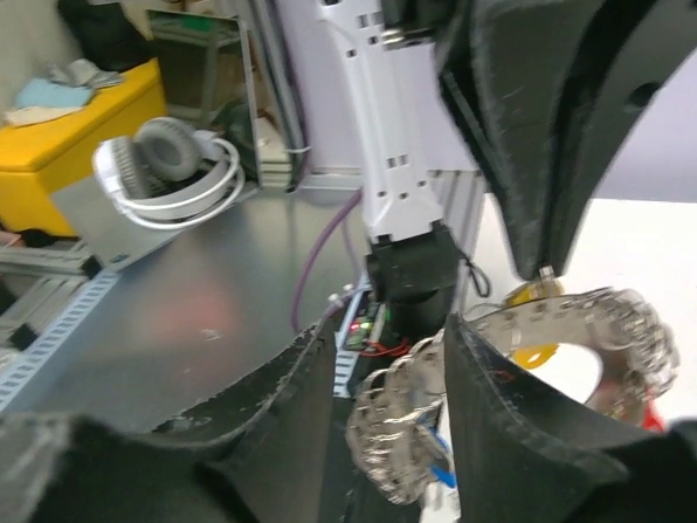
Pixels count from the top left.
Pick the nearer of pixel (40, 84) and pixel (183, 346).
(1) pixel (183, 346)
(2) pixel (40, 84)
1

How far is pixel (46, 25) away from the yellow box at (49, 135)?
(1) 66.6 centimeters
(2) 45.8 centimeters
1

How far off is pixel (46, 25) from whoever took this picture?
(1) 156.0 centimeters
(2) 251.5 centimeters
2

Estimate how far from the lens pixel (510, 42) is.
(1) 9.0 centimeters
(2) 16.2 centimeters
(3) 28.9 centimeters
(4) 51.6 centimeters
1

